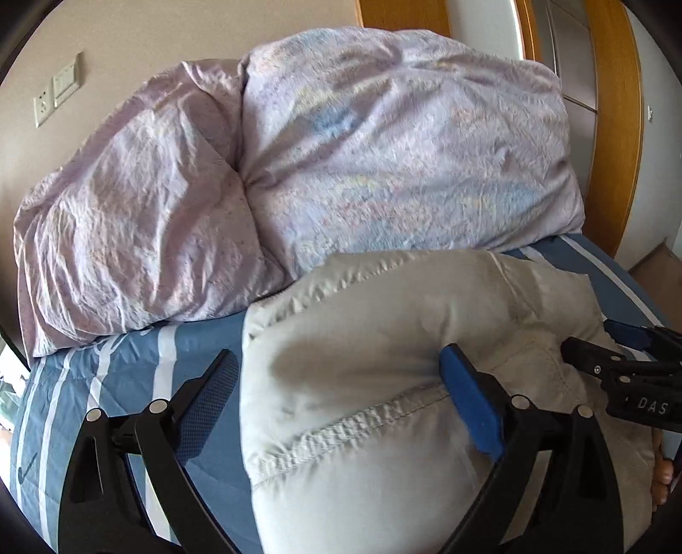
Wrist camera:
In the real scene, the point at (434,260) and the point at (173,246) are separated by 26.0 centimeters, point to point.
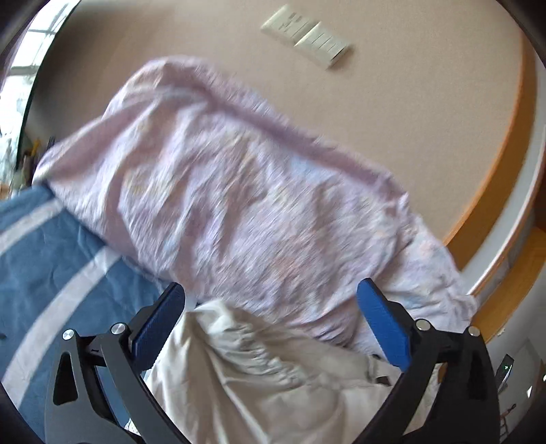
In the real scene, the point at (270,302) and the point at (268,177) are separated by 16.5 centimeters, point to point.
